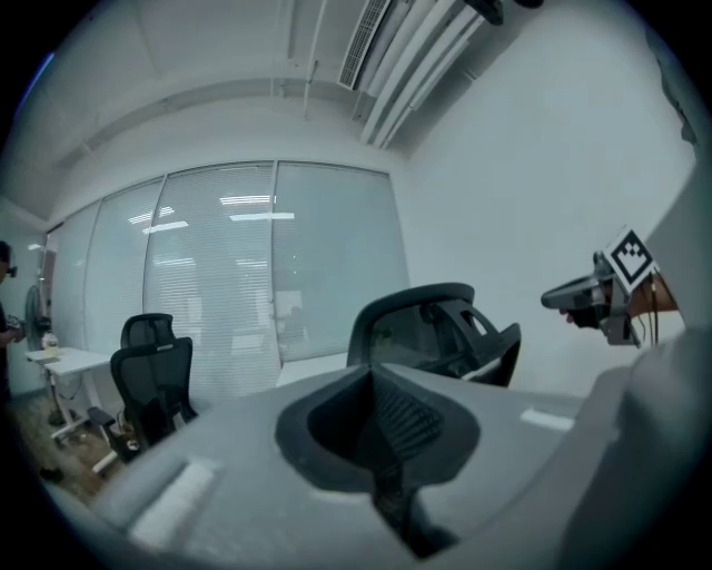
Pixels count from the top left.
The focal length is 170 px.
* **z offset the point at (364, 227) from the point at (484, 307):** 35.1 cm
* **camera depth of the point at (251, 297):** 98.4 cm
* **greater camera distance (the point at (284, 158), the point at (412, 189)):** the point at (412, 189)
